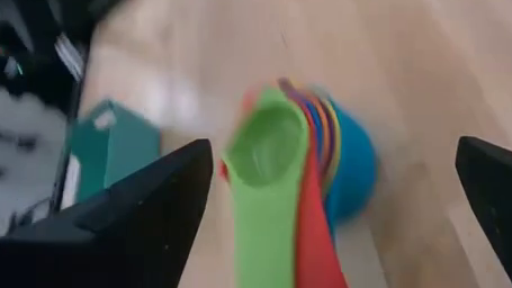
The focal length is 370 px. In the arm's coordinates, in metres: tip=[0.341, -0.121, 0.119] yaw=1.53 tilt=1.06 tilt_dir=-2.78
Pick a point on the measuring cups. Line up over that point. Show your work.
Measuring cups: pixel (301, 170)
Going straight down, the gripper lands at: (453, 231)
Error right in the image ≈ -0.050 m
Error up in the image ≈ 0.024 m
Image right, in the arm's axes = (cos(yaw), sin(yaw)) = (cos(1.53), sin(1.53)) = (0.041, 0.999)
Image up, in the arm's axes = (-sin(yaw), cos(yaw)) = (-0.999, 0.041)
Move = error right · image right + error up · image up = -0.050 · (0.041, 0.999) + 0.024 · (-0.999, 0.041) = (-0.026, -0.049) m
New position = tip + move = (0.341, -0.121) + (-0.026, -0.049) = (0.315, -0.170) m
Distance to move = √((-0.026)² + (-0.049)²) = 0.055 m
Lined up before the move (within 0.02 m)? 0.055 ≥ 0.02, so no
